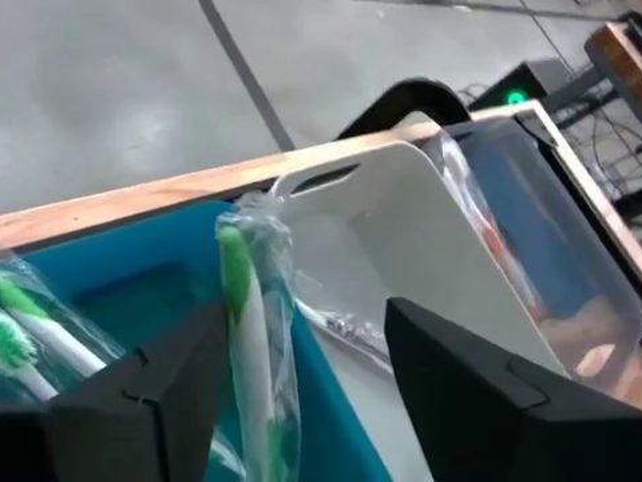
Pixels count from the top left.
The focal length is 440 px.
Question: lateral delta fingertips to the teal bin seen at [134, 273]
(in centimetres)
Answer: Left: 7.6 centimetres

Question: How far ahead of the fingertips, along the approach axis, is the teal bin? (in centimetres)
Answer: Around 9.9 centimetres

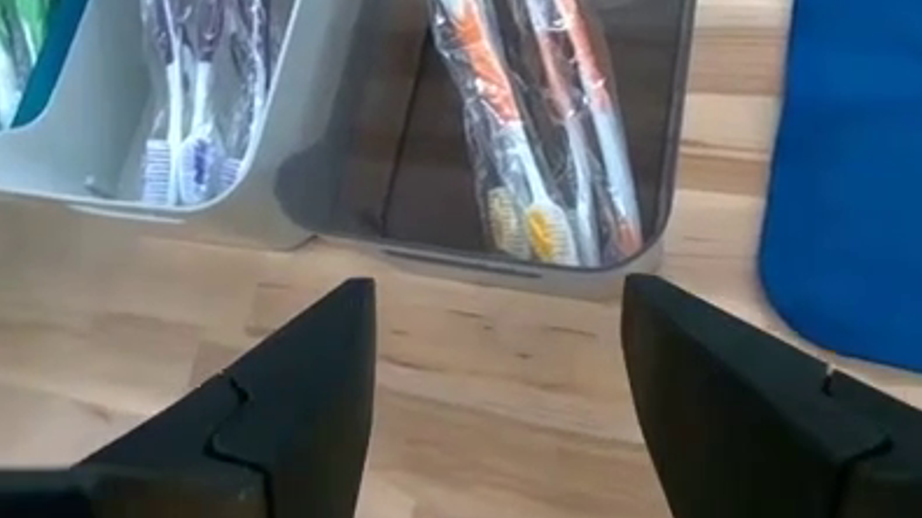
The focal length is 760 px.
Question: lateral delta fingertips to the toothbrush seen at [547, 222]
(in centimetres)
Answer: Right: 2.9 centimetres

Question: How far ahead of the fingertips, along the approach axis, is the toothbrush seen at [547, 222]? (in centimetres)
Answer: Around 16.6 centimetres

